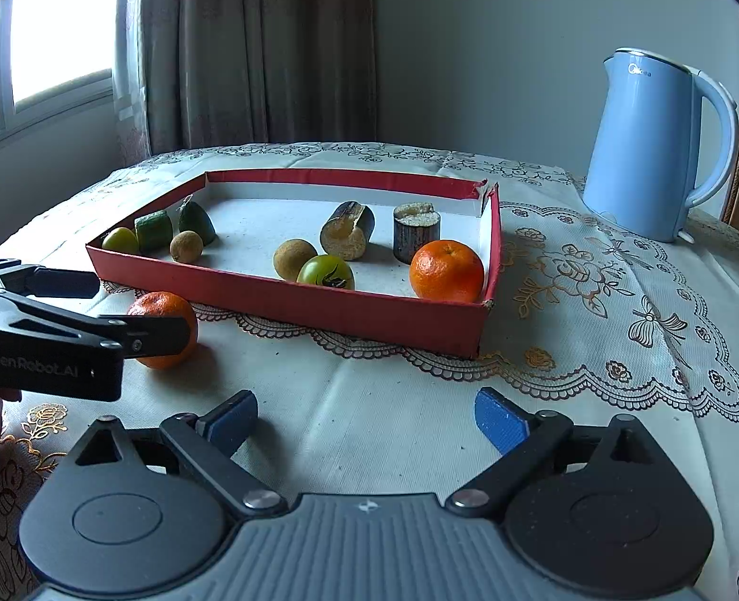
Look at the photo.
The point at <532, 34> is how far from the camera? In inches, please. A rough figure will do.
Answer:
30
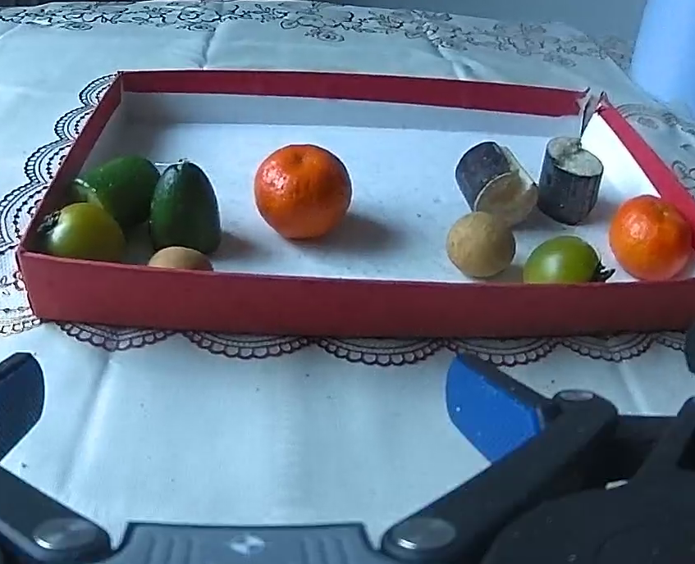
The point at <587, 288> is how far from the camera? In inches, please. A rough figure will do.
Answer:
9
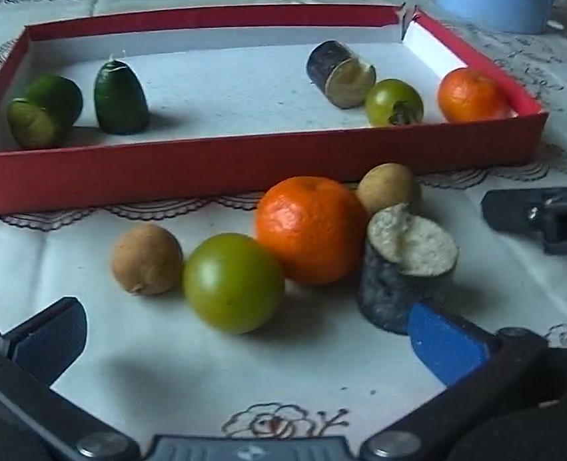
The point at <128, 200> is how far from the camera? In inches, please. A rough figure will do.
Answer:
9
